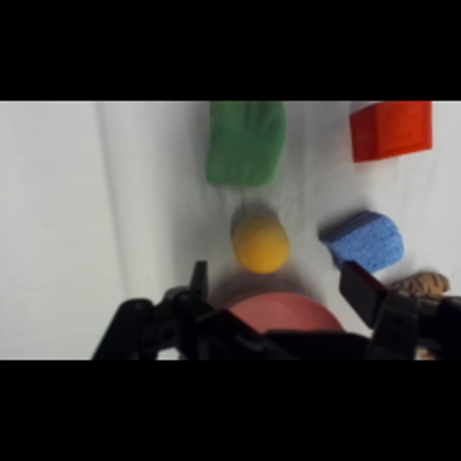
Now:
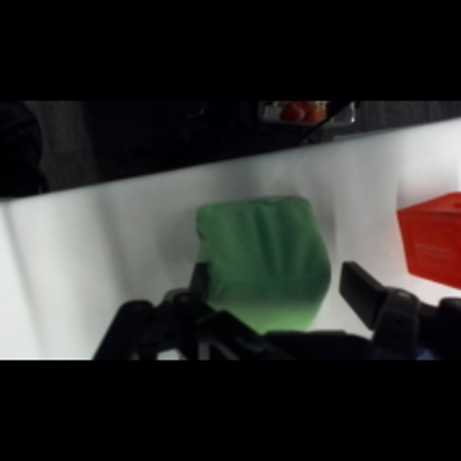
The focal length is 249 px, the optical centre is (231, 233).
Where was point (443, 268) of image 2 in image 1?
[367, 149]
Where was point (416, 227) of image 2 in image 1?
[357, 124]
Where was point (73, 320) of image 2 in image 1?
[140, 156]
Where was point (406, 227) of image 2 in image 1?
[353, 126]
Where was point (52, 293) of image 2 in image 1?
[131, 139]
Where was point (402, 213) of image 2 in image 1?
[351, 116]
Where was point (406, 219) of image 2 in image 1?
[353, 120]
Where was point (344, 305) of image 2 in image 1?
[304, 177]
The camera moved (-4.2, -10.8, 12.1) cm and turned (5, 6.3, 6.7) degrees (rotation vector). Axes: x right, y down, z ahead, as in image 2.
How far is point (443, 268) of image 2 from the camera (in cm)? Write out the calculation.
In image 1: (367, 149)
Lens distortion: small
Corrected for the turn = (367, 149) rotated by (-5, -6.3, -6.7) degrees = (322, 163)
Shift in x = 322 − 443 = -121 px
Pixels from centre = 322 − 231 = 91 px
Depth = (focal length × move right − pixels from centre × move ahead) / shift = (249 × (-4.2) − 91 × 12.1) / (-121) = (-1045.8 − 1101.1) / (-121) = -2146.9 / (-121) = 17.7 cm
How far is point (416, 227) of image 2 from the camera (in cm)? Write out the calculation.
In image 1: (357, 124)
Lens distortion: small
Corrected for the turn = (357, 124) rotated by (-5, -6.3, -6.7) degrees = (310, 142)
Shift in x = 310 − 416 = -106 px
Pixels from centre = 310 − 231 = 79 px
Depth = (focal length × move right − pixels from centre × move ahead) / shift = (249 × (-4.2) − 79 × 12.1) / (-106) = (-1045.8 − 955.9) / (-106) = -2001.7 / (-106) = 18.9 cm
